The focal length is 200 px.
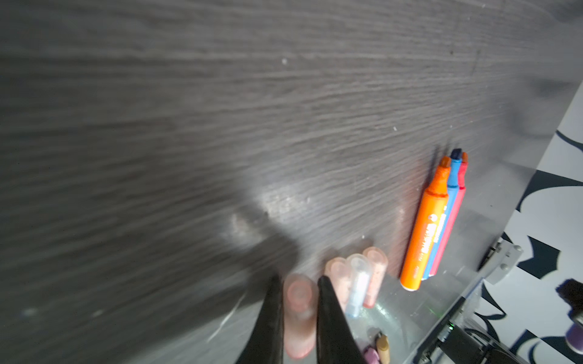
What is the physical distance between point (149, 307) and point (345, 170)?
8.6 centimetres

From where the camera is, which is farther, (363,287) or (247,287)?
(363,287)

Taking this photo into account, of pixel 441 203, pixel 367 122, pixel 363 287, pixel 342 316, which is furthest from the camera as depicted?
pixel 441 203

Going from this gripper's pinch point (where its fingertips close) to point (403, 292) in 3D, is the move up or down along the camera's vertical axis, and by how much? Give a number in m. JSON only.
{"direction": "down", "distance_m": 0.069}

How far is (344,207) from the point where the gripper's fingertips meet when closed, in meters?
0.043

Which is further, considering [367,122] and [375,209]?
[375,209]

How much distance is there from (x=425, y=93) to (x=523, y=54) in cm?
14.4

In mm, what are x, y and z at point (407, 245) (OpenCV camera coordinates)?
(94, 58, 176)

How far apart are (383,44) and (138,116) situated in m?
0.085

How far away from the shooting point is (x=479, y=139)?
0.594 feet

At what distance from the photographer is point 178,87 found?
0.162ft

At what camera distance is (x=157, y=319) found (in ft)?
0.225

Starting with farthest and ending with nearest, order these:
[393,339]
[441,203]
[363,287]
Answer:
[393,339] → [441,203] → [363,287]

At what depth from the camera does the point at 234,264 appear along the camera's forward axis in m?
0.079

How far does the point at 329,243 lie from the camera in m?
0.108

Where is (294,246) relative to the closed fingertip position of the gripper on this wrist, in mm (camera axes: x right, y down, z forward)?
(-1, -19, 0)

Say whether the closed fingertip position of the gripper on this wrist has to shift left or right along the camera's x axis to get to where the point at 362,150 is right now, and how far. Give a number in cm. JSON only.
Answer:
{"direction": "right", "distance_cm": 3.0}

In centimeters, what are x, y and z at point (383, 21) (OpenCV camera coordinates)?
(3.1, -5.3, 7.5)

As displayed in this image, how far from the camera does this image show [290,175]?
0.254 ft

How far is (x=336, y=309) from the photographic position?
2.78 inches

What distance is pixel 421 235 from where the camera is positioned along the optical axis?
16.1 centimetres

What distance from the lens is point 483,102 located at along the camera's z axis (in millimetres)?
157

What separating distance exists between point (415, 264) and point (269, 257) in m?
0.146

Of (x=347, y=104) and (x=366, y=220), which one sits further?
(x=366, y=220)

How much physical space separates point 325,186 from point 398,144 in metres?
0.050

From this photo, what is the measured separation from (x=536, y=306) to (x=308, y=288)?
2.858 feet

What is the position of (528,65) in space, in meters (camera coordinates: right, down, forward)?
(0.208, -0.092, 0.183)
